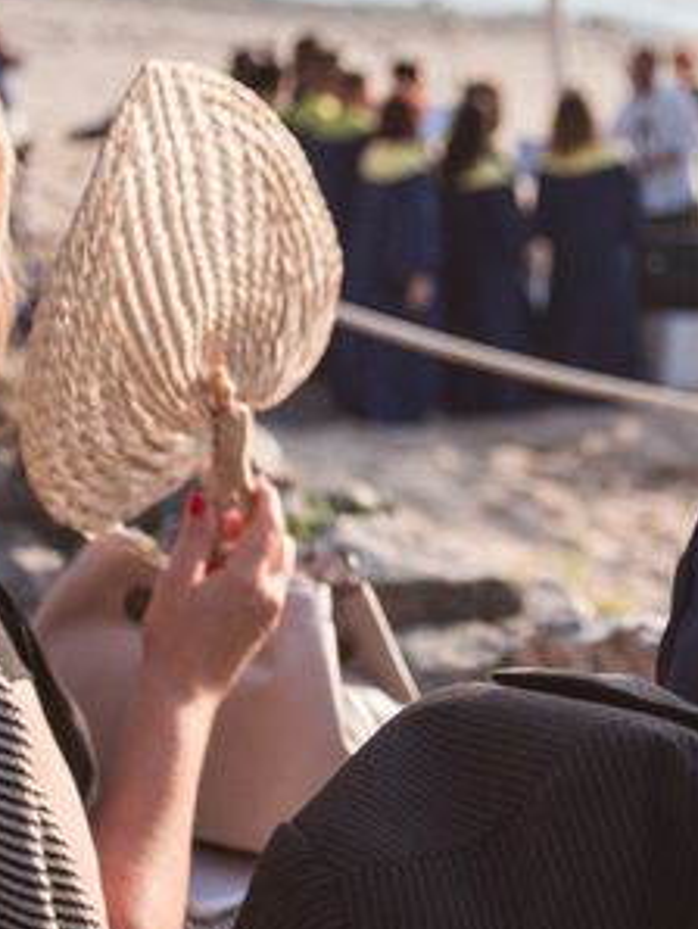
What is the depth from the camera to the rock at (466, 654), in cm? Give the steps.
Edge pixels: (410, 665), (516, 637)
Actual span across the line of sight ≈ 20.2 cm
Span in the image = √((516 - 410)² + (665 - 637)²) = 110 px
Focal length ≈ 2330 px
Depth = focal length × actual span / span in the image = 2330 × 20.2 / 110 = 427.9 cm
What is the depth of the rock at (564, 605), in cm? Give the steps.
Edge pixels: (523, 613), (595, 613)
Actual span across the line of sight ≈ 14.1 cm
Span in the image = 595 - 523 = 72 px
Depth = focal length × actual span / span in the image = 2330 × 14.1 / 72 = 456.3 cm
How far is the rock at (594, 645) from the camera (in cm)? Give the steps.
Edge pixels: (516, 646), (656, 660)
Actual span across the line of sight ≈ 23.7 cm
Span in the image = √((656 - 516)² + (660 - 646)²) = 141 px
Depth = focal length × actual span / span in the image = 2330 × 23.7 / 141 = 391.6 cm
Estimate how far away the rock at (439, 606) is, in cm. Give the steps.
Edge pixels: (381, 604), (521, 593)
Actual span across the line of sight ≈ 27.2 cm
Span in the image = √((521 - 381)² + (604 - 593)²) = 140 px
Depth = focal length × actual span / span in the image = 2330 × 27.2 / 140 = 452.7 cm
